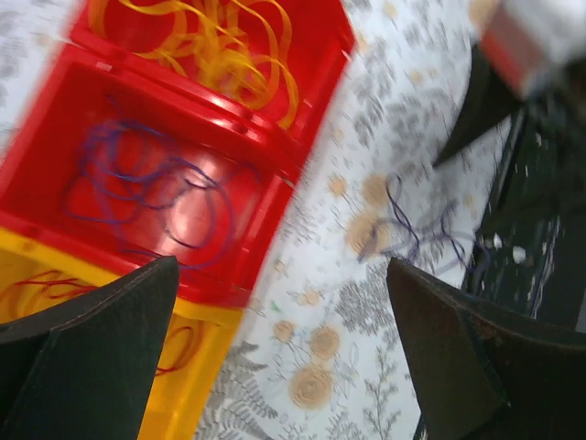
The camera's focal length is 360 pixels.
Where's the cloth located at 314,370 relative to the claw, left or right?

Right.

Where's the yellow bin located at 202,330 relative to the claw, left or right?

Left.

What distance separates the cloth located at 314,370 from the camera? Round it.

0.32 meters.

Robot self-check: advance 0.05 meters in gripper direction; still short of the yellow bin located at 202,330? True or false?

False.

